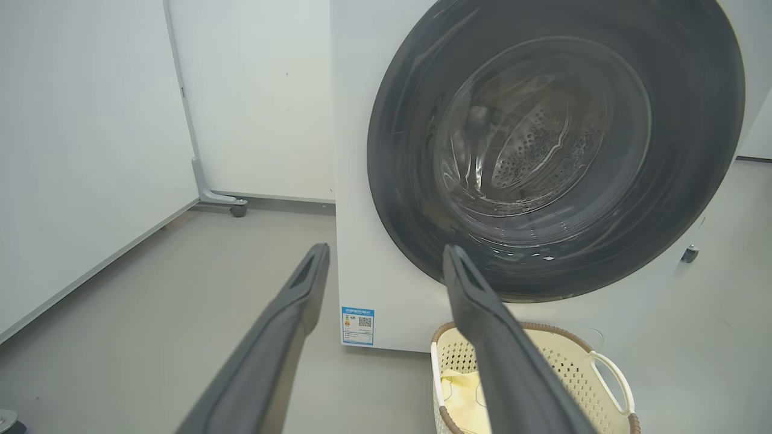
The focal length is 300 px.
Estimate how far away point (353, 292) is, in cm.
55.1
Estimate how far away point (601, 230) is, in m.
0.44
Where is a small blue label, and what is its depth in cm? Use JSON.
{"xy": [357, 318], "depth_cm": 58.1}
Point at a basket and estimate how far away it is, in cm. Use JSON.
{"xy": [569, 354], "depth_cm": 52.4}
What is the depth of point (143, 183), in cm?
84.9
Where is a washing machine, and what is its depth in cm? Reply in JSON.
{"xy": [545, 118], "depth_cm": 43.6}
